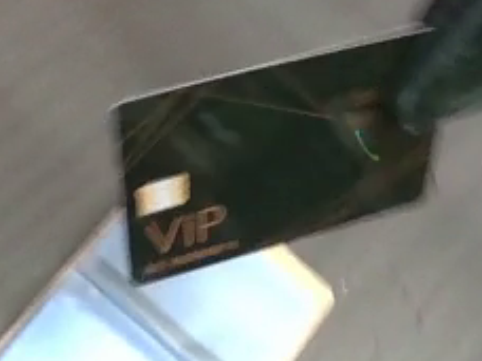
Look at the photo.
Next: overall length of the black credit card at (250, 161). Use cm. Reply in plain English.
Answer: About 6.9 cm.
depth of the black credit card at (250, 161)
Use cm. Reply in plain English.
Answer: 19.3 cm.
